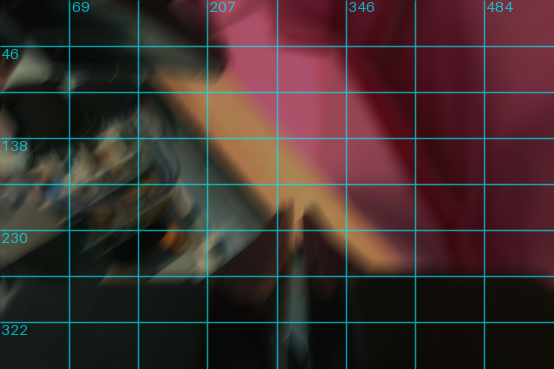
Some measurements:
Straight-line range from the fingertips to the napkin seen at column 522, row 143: ninety-four millimetres.
